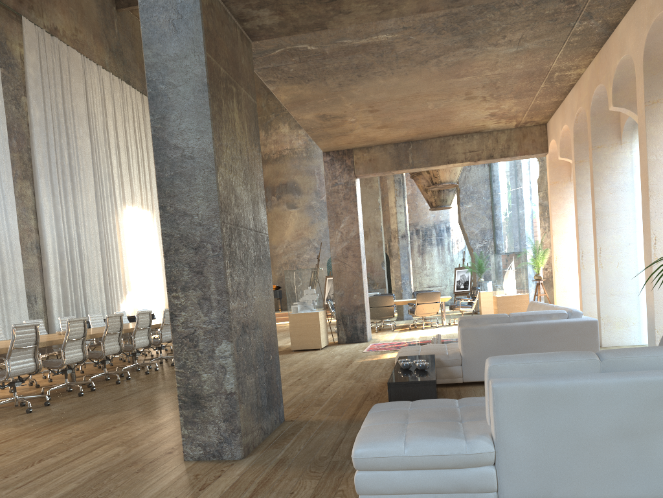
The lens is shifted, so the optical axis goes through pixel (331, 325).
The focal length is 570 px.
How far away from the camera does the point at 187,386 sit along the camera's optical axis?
3974 mm

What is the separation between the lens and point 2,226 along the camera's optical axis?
13.3 meters

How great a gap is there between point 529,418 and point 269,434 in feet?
7.92

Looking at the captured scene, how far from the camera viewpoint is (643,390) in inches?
101

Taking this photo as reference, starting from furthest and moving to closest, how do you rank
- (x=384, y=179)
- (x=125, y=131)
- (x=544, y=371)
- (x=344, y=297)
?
(x=384, y=179) > (x=125, y=131) > (x=344, y=297) > (x=544, y=371)

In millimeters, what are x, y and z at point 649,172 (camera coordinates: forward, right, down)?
(5936, 3313, -1603)

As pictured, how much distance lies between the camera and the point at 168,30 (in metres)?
3.80

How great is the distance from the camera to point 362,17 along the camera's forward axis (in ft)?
14.9

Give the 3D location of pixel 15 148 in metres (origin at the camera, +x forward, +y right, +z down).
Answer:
(14.16, -7.85, -4.40)

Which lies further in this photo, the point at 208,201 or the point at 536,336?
the point at 536,336

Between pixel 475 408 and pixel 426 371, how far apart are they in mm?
1510

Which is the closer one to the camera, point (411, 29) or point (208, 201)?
point (208, 201)

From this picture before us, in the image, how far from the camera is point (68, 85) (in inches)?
637

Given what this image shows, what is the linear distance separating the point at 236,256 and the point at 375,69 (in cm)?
435

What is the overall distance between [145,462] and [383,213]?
22003 mm

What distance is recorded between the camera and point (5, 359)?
635 cm

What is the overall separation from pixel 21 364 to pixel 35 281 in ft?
29.5

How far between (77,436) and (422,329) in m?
9.51

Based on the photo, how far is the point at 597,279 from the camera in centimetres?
803

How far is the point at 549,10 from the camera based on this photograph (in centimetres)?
598

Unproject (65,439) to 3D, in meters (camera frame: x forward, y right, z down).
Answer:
(4.99, -2.34, 1.00)

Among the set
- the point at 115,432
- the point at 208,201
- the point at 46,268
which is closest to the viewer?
the point at 208,201

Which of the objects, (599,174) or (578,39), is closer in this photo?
(578,39)
